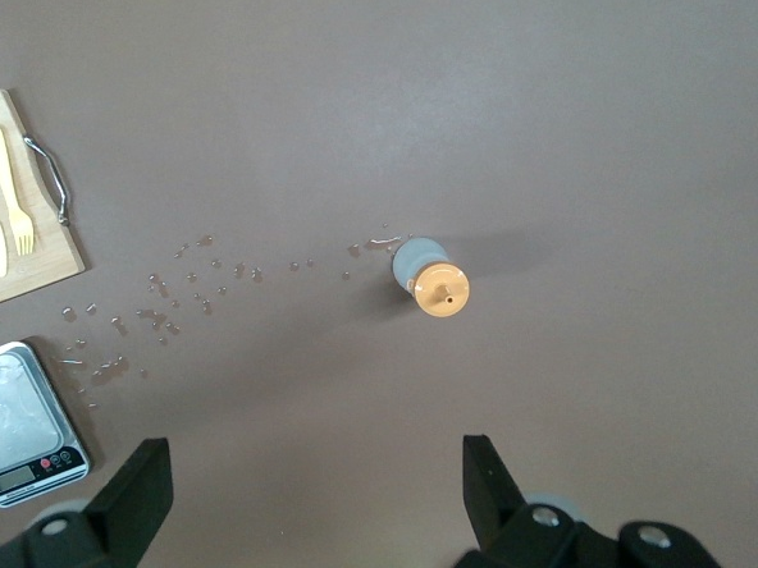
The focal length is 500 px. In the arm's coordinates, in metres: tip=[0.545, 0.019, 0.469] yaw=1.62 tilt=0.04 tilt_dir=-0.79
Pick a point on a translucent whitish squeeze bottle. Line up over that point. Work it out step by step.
Translucent whitish squeeze bottle: pixel (427, 273)
Spot straight below the gripper: (351, 255)
Gap right in the image ≈ 0.076 m
Gap up in the image ≈ 0.003 m
Image right, in the arm's axes = (cos(yaw), sin(yaw)) = (cos(1.62), sin(1.62)) = (-0.049, 0.999)
Image up, in the arm's axes = (-sin(yaw), cos(yaw)) = (-0.999, -0.049)
Move = gap right * image right + gap up * image up = 0.076 * (-0.049, 0.999) + 0.003 * (-0.999, -0.049) = (-0.007, 0.076) m
Goal = tip + move = (0.545, 0.019) + (-0.007, 0.076) = (0.538, 0.095) m
Length of the move = sqrt((-0.007)^2 + 0.076^2) = 0.076 m
Lined up before moving (within 0.02 m)? 0.076 >= 0.02, so no
